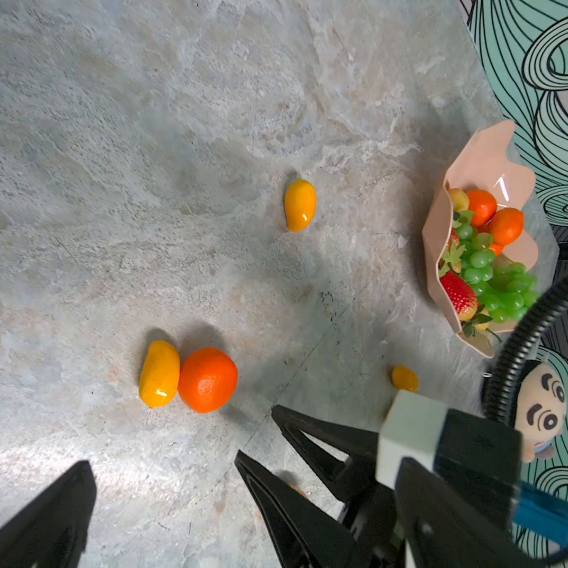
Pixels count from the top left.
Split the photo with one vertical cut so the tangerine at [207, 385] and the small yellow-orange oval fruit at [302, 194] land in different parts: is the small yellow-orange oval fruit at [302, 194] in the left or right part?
Right.
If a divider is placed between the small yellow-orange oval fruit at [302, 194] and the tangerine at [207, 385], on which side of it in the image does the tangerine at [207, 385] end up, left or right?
Left.
